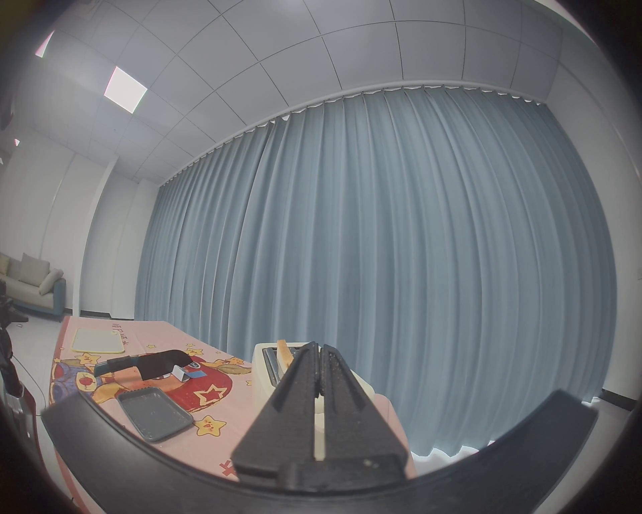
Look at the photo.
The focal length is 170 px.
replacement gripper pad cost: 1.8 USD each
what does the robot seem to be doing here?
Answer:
The gripper seems to be reaching for a tan item at a cream-coloured box on the table.
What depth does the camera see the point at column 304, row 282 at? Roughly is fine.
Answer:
~1.04 metres
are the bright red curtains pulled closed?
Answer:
The curtains are closed, but they're blue-grey, not bright red.
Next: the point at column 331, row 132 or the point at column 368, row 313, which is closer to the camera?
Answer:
the point at column 368, row 313
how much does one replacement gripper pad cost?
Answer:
One replacement gripper pad costs 1.8 USD.
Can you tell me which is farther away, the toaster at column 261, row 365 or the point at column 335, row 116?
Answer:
the point at column 335, row 116
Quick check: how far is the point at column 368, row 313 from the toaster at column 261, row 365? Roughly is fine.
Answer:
~0.76 metres
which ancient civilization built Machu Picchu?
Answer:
The Inca
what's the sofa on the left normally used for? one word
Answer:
Sitting
